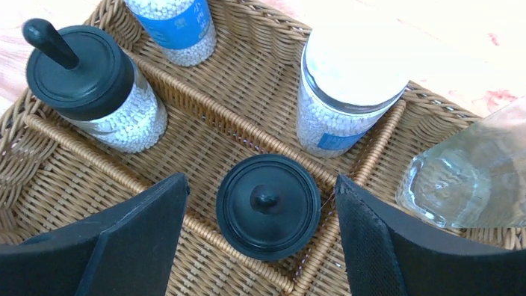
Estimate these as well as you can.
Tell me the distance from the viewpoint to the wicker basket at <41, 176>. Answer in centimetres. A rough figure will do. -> 30cm or so.
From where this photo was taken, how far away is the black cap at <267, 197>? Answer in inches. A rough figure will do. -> 7in or so.
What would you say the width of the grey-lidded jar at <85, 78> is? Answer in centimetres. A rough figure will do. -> Best guess: 6cm.
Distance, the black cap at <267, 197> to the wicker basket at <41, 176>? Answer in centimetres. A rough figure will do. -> ~24cm
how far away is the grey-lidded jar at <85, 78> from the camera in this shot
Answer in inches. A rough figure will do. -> Looks like 8in.
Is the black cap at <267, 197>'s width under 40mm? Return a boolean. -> false
